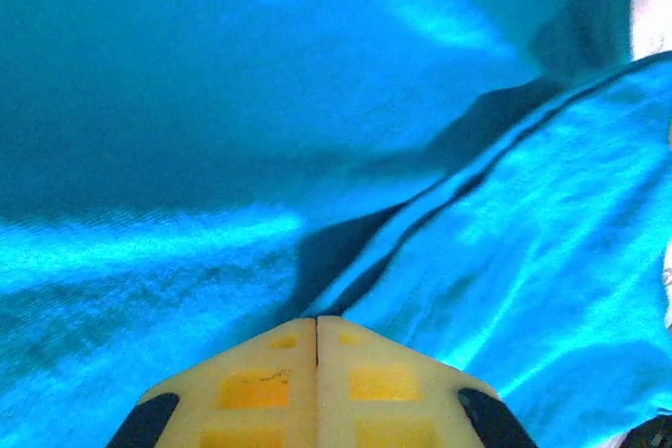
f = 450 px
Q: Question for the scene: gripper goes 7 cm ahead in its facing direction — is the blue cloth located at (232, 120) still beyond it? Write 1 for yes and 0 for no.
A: 0
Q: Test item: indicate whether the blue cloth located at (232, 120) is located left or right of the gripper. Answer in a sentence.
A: Compared with the jaws, the blue cloth located at (232, 120) is off to the left.
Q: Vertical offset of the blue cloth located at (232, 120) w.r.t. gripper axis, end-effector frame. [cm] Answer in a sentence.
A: In the wrist camera image, the vertical offset of the blue cloth located at (232, 120) from the gripper's pointing line is 3.8 cm up.
